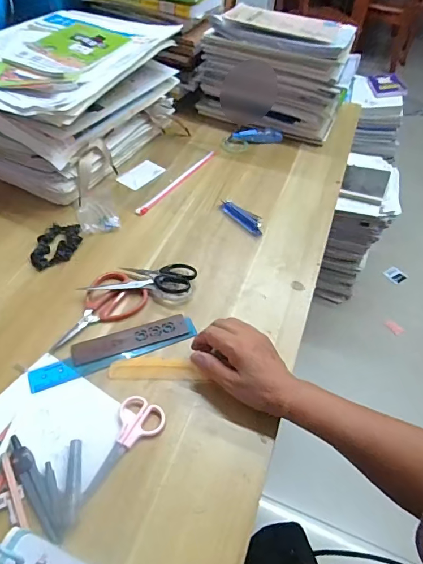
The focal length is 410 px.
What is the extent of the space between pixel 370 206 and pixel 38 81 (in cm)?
92.7

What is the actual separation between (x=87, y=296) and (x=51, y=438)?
0.639ft

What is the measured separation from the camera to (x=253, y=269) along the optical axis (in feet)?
2.03

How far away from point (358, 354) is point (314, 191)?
3.480 feet

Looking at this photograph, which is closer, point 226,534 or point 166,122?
point 226,534

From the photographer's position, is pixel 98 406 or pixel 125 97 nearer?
pixel 98 406

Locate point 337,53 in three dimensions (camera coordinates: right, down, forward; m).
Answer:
(0.227, -0.411, 0.731)

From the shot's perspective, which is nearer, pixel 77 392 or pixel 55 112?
pixel 77 392

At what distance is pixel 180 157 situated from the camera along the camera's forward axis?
2.657ft

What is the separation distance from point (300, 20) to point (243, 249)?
20.32 inches

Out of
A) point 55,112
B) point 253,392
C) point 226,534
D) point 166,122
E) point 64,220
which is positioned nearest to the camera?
point 226,534

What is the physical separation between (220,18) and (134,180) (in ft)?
1.16

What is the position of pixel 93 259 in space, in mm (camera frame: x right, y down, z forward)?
(-177, -34, 608)

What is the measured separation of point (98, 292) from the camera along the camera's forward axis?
56.6 centimetres

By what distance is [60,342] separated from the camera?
1.684ft

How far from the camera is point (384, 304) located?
1.94 metres

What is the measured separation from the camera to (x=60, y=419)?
44.7cm

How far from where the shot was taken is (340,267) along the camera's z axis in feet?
4.64

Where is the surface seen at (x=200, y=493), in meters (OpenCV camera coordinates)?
(-0.011, 0.211, 0.404)

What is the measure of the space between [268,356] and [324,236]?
0.967ft

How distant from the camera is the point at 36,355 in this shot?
50.0 centimetres

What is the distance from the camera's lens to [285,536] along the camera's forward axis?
1.572 feet

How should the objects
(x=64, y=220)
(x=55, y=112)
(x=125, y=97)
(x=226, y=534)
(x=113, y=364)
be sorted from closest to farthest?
(x=226, y=534) < (x=113, y=364) < (x=55, y=112) < (x=64, y=220) < (x=125, y=97)
